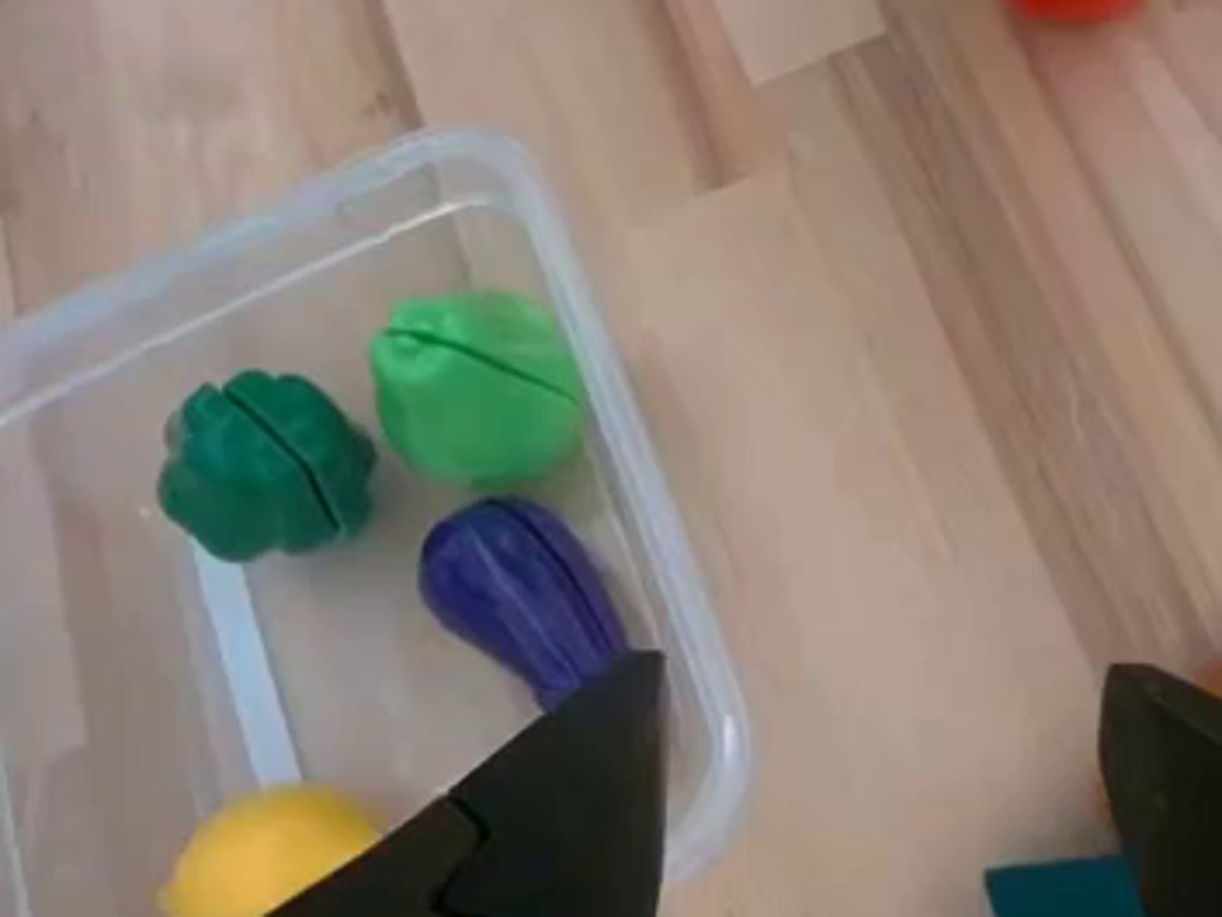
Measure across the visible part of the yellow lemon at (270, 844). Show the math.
Physical span ≈ 4.3 cm
Opposite edges: (169, 912), (342, 796)
Apparent span = sqrt((342 - 169)^2 + (912 - 796)^2) = 208 px
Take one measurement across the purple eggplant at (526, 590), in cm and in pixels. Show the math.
Physical span ≈ 3.2 cm
Opposite edges: (473, 644), (574, 543)
Apparent span = sqrt((574 - 473)^2 + (644 - 543)^2) = 143 px
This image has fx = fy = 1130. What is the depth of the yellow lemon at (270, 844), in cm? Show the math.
Depth = focal length * physical span / apparent span = 1130 * 4.3 / 208 = 23.4 cm
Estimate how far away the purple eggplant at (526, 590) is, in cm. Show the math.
Depth = focal length * physical span / apparent span = 1130 * 3.2 / 143 = 25.3 cm
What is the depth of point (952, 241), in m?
0.295
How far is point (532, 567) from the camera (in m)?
0.254
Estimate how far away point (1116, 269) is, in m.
0.285
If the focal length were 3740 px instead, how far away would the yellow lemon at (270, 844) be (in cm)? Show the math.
Depth = focal length * physical span / apparent span = 3740 * 4.3 / 208 = 77.3 cm
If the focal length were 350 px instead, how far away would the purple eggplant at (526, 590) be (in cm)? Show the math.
Depth = focal length * physical span / apparent span = 350 * 3.2 / 143 = 7.8 cm
